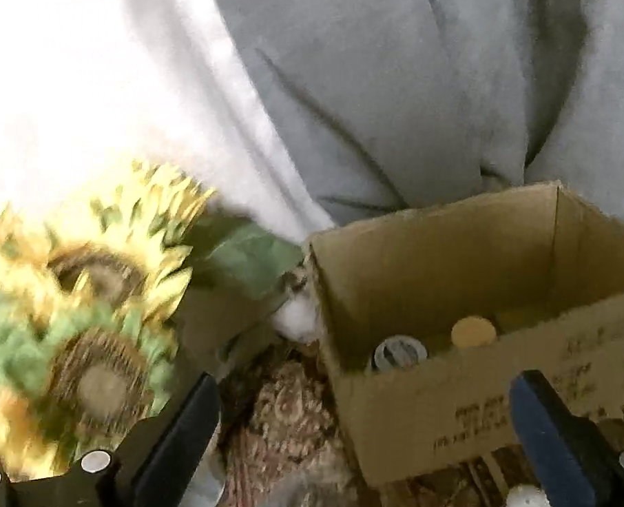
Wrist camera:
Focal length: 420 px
### Please tell me the depth of the surface at (21, 296) as seen from the camera. Give it in cm. Return JSON.
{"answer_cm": 15.8}

### From the camera, how far is the surface at (459, 276) in cm? Return JSON.
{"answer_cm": 35.9}

### Find the depth of the surface at (572, 322). Give it in cm. Return JSON.
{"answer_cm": 20.2}

### How much further from the camera does the surface at (363, 362) appear to be than the surface at (342, 493) in cm? Return JSON.
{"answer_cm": 9.3}

